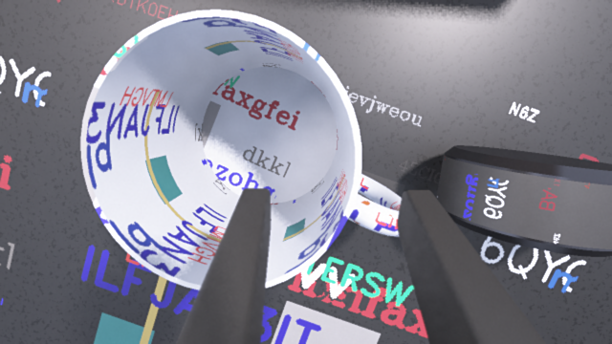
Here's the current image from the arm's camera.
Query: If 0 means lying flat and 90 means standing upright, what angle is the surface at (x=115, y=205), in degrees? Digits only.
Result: 90
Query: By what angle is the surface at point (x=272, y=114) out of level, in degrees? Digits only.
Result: 0
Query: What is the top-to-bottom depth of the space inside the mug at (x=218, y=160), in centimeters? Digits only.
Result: 10.3
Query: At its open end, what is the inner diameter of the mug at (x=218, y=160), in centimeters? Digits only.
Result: 8.8
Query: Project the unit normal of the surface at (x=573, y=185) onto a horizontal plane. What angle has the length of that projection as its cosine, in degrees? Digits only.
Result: 78
